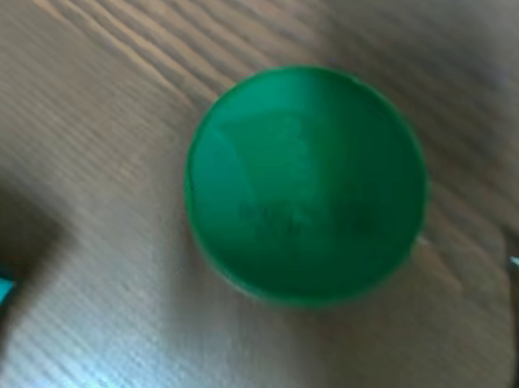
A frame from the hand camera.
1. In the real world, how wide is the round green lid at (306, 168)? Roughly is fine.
6 centimetres
